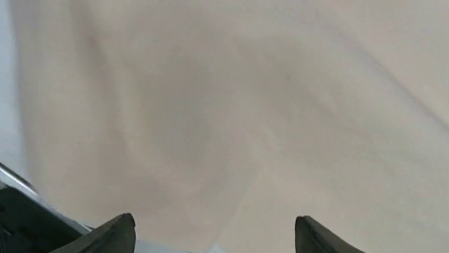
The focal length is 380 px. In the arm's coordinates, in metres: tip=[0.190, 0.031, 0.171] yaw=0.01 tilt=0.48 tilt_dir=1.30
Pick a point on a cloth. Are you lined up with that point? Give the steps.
Cloth: pixel (218, 92)
Spot straight below the gripper: (196, 115)
Gap right in the image ≈ 0.017 m
Gap up in the image ≈ 0.018 m
Image right, in the arm's axes = (cos(yaw), sin(yaw)) = (cos(0.01), sin(0.01)) = (1.000, 0.010)
Image up, in the arm's axes = (-sin(yaw), cos(yaw)) = (-0.010, 1.000)
Move = gap right × image right + gap up × image up = 0.017 × (1.000, 0.010) + 0.018 × (-0.010, 1.000) = (0.017, 0.018) m
Goal = tip + move = (0.190, 0.031) + (0.017, 0.018) = (0.207, 0.049) m
Distance to move = √(0.017² + 0.018²) = 0.025 m
Lined up (within 0.02 m)? 0.025 ≥ 0.02, so no
